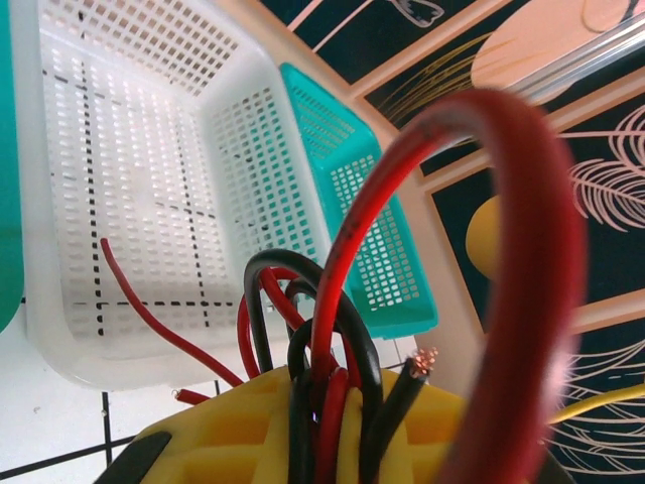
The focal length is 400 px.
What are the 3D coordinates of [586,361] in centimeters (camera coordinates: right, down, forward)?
(45.2, 20.0, 67.2)

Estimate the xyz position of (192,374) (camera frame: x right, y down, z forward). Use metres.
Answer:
(-0.070, 0.071, 0.217)

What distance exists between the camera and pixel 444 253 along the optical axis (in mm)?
832

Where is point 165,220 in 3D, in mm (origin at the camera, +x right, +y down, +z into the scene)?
(-145, -22, 373)

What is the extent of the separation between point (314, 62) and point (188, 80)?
8.68 inches

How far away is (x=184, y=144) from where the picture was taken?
1.428 feet

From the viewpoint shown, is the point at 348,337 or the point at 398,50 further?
the point at 398,50

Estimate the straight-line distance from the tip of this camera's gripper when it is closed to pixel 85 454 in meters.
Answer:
0.241

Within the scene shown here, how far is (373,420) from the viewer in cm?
6.9

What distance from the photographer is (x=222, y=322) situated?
0.380 metres

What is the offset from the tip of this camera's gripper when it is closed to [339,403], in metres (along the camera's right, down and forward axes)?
(0.002, -0.004, -0.019)

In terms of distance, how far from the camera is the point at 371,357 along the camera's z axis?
0.256 ft

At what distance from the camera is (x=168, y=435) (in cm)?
6.3

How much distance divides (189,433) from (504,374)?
2.09 inches

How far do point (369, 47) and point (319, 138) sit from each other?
0.153 meters

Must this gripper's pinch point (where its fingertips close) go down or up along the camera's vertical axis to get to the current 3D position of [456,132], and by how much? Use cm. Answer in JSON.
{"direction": "up", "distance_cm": 4.8}

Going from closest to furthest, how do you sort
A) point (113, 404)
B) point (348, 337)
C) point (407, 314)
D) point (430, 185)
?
point (348, 337)
point (113, 404)
point (407, 314)
point (430, 185)

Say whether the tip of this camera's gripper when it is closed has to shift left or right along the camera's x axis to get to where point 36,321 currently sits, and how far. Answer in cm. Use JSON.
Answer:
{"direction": "left", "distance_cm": 12.0}

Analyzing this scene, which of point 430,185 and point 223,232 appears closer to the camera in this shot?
point 223,232

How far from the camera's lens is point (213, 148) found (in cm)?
45.9

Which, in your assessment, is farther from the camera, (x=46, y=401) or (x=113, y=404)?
(x=113, y=404)

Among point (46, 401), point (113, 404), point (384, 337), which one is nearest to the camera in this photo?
point (46, 401)

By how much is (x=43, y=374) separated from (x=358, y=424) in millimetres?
260

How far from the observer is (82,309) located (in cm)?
28.1

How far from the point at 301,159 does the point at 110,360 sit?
289mm

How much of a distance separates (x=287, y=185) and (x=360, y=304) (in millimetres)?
261

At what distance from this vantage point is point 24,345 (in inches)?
9.74
